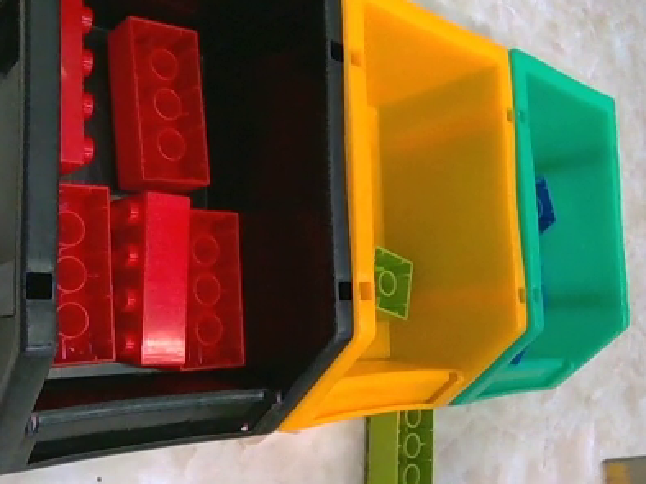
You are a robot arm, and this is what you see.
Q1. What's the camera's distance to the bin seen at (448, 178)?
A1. About 35 cm

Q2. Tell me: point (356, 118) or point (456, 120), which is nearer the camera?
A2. Point (356, 118)

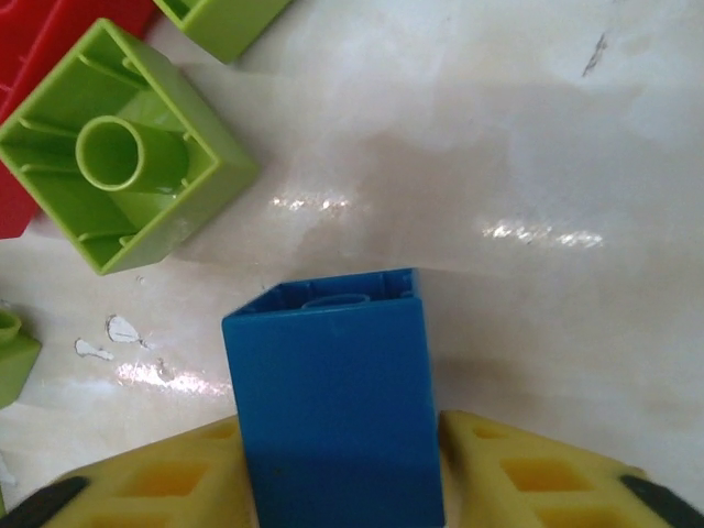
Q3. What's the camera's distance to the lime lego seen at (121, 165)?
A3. About 9 cm

